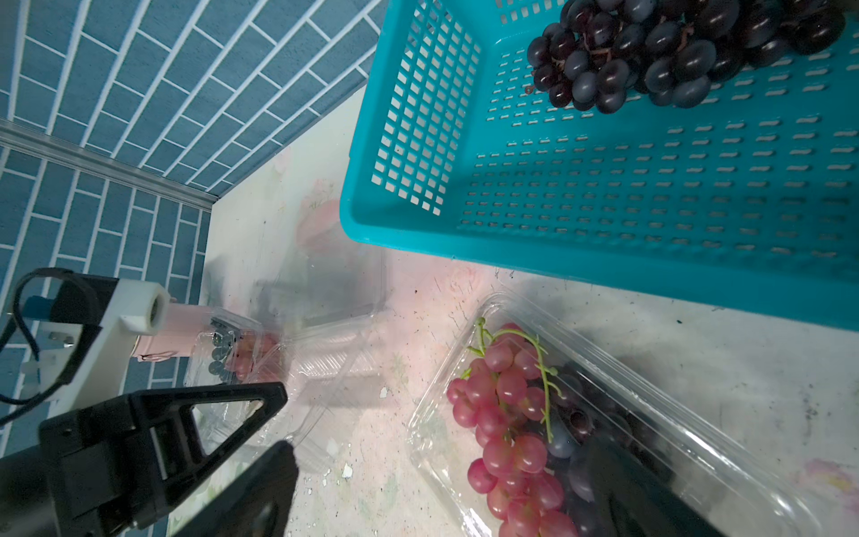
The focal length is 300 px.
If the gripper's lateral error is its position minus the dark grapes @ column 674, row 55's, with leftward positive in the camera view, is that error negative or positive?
Positive.
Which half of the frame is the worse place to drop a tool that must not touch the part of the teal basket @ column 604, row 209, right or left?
Right.
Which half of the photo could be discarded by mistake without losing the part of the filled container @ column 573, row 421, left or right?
Left.
